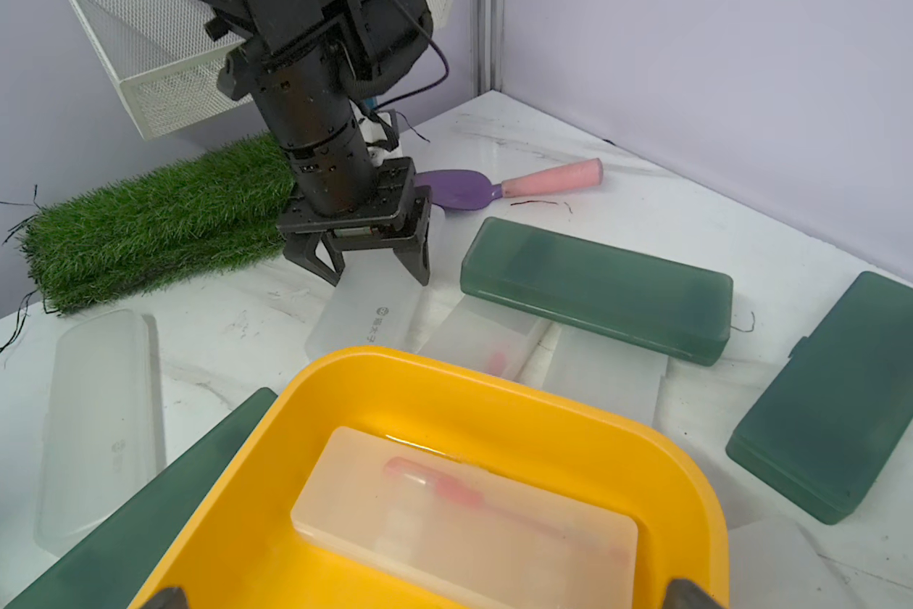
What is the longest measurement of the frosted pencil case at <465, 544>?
Best guess, 19.3 cm.
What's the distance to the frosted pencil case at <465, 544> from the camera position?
Looks like 27.6 cm.
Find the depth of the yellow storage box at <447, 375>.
Close to 30.1 cm.
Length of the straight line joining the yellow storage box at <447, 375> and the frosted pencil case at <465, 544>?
My estimate is 9.1 cm.
